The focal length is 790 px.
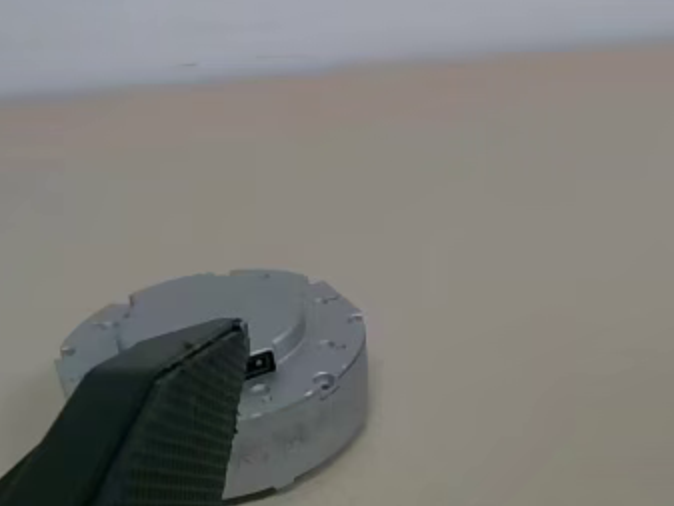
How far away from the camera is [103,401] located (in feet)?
0.25

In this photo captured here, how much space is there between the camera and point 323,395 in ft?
0.69

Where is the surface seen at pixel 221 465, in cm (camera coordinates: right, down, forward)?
(-1.4, 2.5, 9.6)

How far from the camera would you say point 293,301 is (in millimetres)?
235

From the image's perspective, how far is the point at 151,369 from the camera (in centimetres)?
8.0

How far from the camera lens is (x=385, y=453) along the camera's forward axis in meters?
0.22

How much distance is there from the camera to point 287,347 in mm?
218

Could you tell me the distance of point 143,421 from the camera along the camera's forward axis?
0.237ft

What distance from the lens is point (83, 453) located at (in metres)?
0.07

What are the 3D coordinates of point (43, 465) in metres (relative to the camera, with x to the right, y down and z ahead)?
(-0.024, 0.017, 0.067)

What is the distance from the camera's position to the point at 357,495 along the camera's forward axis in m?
0.20

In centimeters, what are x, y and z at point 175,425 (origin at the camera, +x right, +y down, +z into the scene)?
(-1.5, 1.7, 7.9)
